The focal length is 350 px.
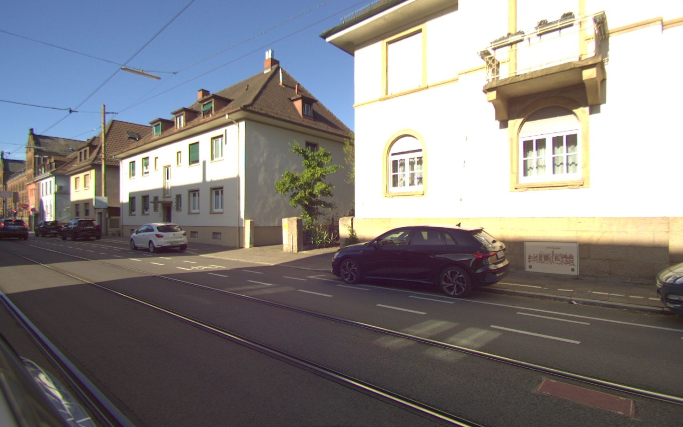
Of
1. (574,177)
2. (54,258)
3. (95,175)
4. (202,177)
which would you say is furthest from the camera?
(95,175)

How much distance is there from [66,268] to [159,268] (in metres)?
3.09

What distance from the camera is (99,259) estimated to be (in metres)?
15.1

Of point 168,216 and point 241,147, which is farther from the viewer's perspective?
point 168,216

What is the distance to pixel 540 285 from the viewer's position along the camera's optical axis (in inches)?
327

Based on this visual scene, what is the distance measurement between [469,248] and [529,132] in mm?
4585

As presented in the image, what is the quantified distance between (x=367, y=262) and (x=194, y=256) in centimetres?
1154

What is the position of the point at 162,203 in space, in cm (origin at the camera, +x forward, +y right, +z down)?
(2495, -1220, -62)

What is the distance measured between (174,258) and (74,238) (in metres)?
16.3

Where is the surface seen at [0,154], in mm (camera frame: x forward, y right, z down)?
(21833, -20621, -3451)

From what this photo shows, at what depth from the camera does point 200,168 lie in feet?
70.5

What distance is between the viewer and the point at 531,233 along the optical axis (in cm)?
927

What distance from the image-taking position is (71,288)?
7.95 m

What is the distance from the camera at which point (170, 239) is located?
56.2 ft

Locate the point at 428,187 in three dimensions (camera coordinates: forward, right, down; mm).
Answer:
(11620, 3007, -794)

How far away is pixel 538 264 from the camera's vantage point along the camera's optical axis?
30.5 feet

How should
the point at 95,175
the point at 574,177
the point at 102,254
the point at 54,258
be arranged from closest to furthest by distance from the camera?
the point at 574,177 → the point at 54,258 → the point at 102,254 → the point at 95,175

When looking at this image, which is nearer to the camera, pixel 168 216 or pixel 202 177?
pixel 202 177

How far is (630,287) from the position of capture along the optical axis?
7.71m

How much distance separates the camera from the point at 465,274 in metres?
7.03

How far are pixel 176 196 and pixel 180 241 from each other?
7.20m

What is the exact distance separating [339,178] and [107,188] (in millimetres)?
26610

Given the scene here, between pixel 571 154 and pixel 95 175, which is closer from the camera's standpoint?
pixel 571 154
